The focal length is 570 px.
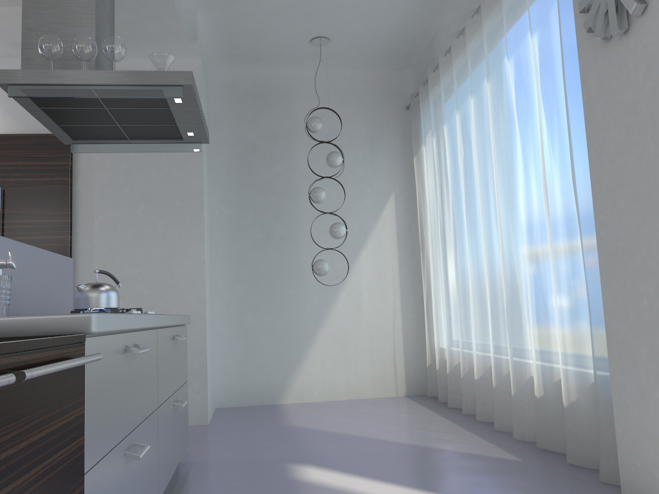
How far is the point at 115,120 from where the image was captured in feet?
10.8

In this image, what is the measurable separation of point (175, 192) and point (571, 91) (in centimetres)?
330

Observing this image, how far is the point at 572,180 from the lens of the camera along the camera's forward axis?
2992 mm

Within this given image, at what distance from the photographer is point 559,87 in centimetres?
320

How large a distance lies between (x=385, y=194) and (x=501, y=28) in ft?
8.03

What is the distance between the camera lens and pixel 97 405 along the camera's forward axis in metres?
1.62

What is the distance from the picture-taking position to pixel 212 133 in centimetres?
595

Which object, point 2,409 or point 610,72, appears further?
point 610,72

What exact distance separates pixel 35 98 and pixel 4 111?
2.37m

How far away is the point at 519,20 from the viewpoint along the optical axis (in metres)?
3.61

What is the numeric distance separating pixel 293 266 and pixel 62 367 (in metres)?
4.69

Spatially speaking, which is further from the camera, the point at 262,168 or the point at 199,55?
the point at 262,168

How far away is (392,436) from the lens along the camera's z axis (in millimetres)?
4015

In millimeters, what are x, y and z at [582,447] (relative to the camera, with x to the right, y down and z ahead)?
(1340, 1061, 3021)

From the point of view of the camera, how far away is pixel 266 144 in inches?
237

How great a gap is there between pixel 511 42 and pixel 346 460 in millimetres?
2808

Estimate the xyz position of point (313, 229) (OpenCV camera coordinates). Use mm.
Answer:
(-171, -178, 5960)

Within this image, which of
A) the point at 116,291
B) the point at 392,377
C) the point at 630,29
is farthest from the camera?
the point at 392,377

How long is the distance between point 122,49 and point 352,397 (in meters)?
4.06

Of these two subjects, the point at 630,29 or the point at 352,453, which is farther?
the point at 352,453

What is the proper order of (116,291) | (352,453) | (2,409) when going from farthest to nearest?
(352,453)
(116,291)
(2,409)

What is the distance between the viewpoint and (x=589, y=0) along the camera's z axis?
263 centimetres

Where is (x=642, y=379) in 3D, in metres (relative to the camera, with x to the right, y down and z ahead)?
(1.33, 0.56, 2.42)
